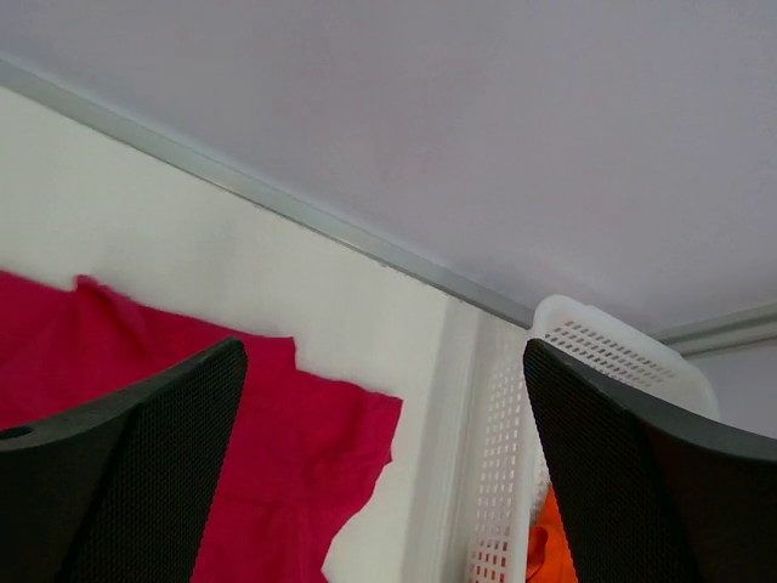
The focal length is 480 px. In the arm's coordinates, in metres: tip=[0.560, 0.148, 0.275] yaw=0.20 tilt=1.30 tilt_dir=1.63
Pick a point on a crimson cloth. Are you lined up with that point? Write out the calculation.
Crimson cloth: at (308, 452)
Going straight down, the gripper lands at: (237, 427)
Offset right in the image: about 0.054 m
Offset up in the image: about -0.016 m
Image right, in the arm's axes = (cos(yaw), sin(yaw)) = (cos(0.20), sin(0.20)) = (0.980, 0.199)
Image up, in the arm's axes = (-sin(yaw), cos(yaw)) = (-0.199, 0.980)
Move = offset right * image right + offset up * image up = 0.054 * (0.980, 0.199) + (-0.016) * (-0.199, 0.980) = (0.056, -0.005) m
Goal = tip + move = (0.560, 0.148) + (0.056, -0.005) = (0.616, 0.143) m
Distance to move = sqrt(0.056^2 + (-0.005)^2) = 0.056 m
Lined up (within 0.02 m)? 0.056 >= 0.02, so no
